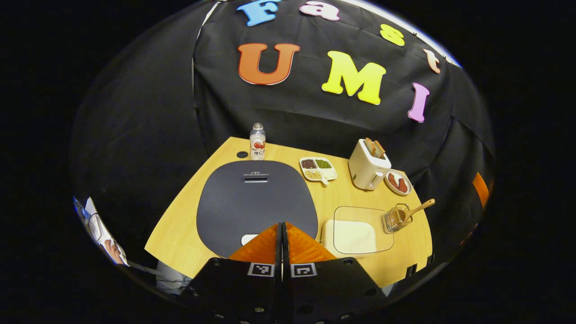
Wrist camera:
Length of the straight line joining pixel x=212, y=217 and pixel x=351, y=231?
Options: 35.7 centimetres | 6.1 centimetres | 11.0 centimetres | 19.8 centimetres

35.7 centimetres

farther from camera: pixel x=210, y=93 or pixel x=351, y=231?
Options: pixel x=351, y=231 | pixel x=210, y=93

pixel x=210, y=93

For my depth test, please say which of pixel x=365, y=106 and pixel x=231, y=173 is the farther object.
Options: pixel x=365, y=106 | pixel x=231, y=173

pixel x=365, y=106

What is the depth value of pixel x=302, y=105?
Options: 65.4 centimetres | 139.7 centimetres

65.4 centimetres

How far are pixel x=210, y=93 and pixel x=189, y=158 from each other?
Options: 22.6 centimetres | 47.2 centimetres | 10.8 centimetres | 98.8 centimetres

47.2 centimetres

